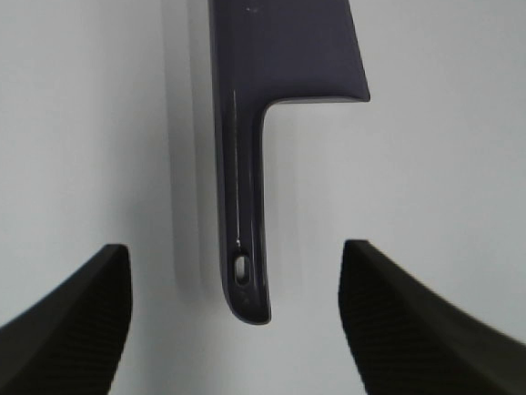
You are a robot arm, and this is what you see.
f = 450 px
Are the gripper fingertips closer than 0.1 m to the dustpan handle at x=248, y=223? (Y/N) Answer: N.
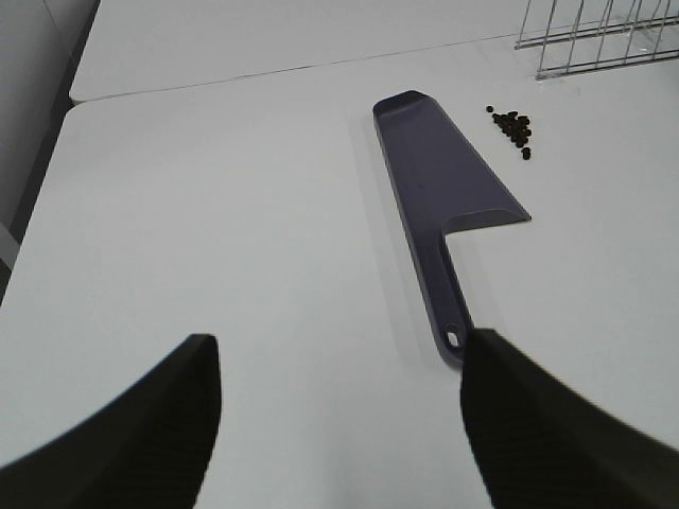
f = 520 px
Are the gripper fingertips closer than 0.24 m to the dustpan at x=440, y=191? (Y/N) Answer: N.
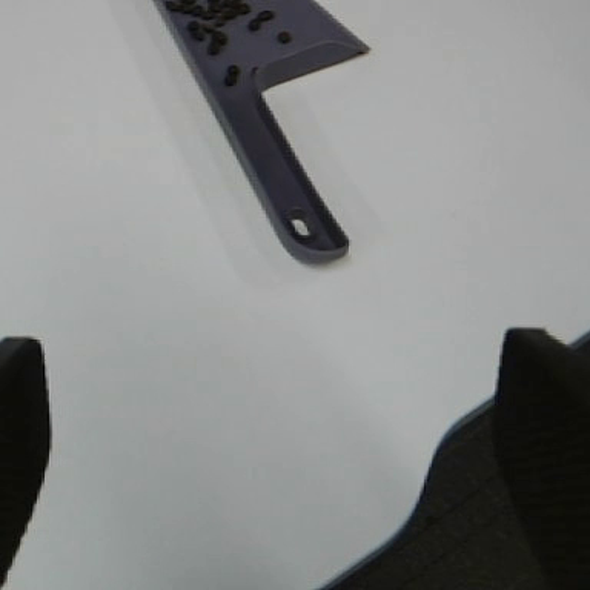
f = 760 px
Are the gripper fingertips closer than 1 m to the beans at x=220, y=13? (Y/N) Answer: Y.
